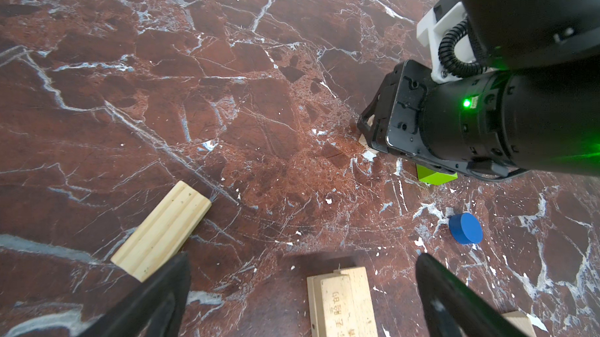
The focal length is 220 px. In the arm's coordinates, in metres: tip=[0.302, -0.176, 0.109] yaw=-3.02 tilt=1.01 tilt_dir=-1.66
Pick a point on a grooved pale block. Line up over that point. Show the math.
Grooved pale block: at (148, 248)
Going straight down, the gripper lands at: (262, 271)
Gap right in the image ≈ -0.081 m
Gap up in the image ≈ 0.013 m
Image right, in the arm's axes = (cos(yaw), sin(yaw)) = (cos(-3.02), sin(-3.02)) = (-0.993, -0.121)
Image up, in the arm's axes = (-sin(yaw), cos(yaw)) = (0.121, -0.993)
Move = gap right × image right + gap up × image up = -0.081 × (-0.993, -0.121) + 0.013 × (0.121, -0.993) = (0.082, -0.003) m
Goal = tip + move = (0.302, -0.176) + (0.082, -0.003) = (0.384, -0.179) m
Length of the move = √(0.082² + (-0.003)²) = 0.082 m
Lined up to begin with (within 0.02 m)? 0.082 ≥ 0.02, so no
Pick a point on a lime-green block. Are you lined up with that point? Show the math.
Lime-green block: at (426, 178)
Going straight down, the gripper lands at: (262, 271)
Gap right in the image ≈ 0.182 m
Gap up in the image ≈ 0.090 m
Image right, in the arm's axes = (cos(yaw), sin(yaw)) = (cos(-3.02), sin(-3.02)) = (-0.993, -0.121)
Image up, in the arm's axes = (-sin(yaw), cos(yaw)) = (0.121, -0.993)
Move = gap right × image right + gap up × image up = 0.182 × (-0.993, -0.121) + 0.090 × (0.121, -0.993) = (-0.170, -0.111) m
Goal = tip + move = (0.302, -0.176) + (-0.170, -0.111) = (0.132, -0.287) m
Length of the move = √((-0.170)² + (-0.111)²) = 0.203 m
Lined up (within 0.02 m)? 0.203 ≥ 0.02, so no
